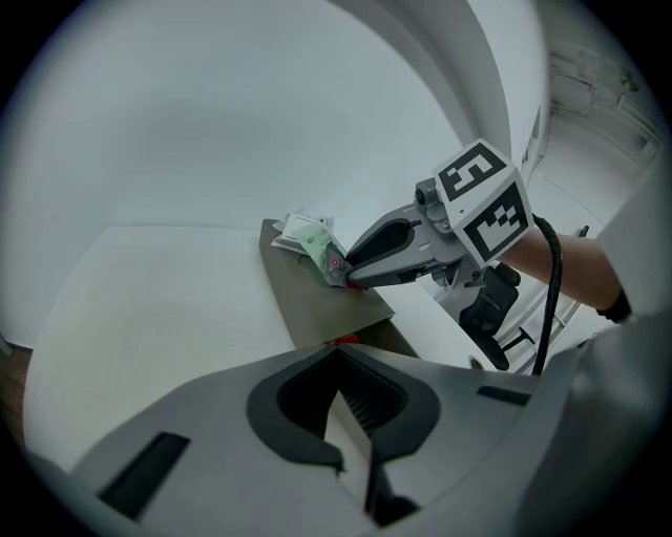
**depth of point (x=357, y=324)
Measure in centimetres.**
Point (x=357, y=324) sits about 15.9 centimetres away.

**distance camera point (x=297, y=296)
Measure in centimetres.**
It's 16.4 centimetres away.

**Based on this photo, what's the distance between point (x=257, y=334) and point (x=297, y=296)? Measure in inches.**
It comes to 3.0 inches.

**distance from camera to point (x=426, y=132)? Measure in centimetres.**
The camera is 38.5 centimetres from point (x=426, y=132).

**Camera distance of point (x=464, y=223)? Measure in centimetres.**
It's 8.7 centimetres away.

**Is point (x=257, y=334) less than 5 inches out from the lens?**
no

